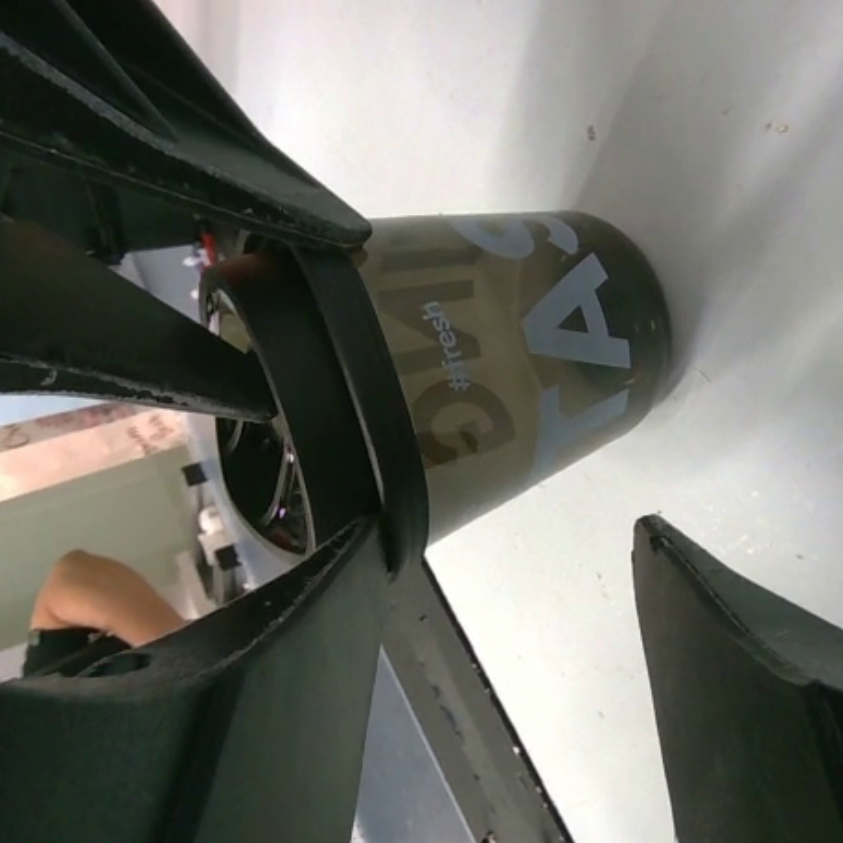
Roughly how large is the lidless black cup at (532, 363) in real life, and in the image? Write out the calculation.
True size ≈ 6.3 cm
Edge pixels: (493, 216), (561, 468)
Size in pixels = √((561 − 493)² + (468 − 216)²) = 261 px
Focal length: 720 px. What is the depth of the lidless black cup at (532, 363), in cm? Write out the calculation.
Distance from the camera = focal length × true size ÷ size in pixels = 720 × 6.3 ÷ 261 = 17.4 cm
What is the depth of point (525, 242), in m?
0.17
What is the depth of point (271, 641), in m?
0.08
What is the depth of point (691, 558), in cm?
11.5
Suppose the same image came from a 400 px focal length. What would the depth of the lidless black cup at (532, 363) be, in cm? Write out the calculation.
Distance from the camera = focal length × true size ÷ size in pixels = 400 × 6.3 ÷ 261 = 9.7 cm
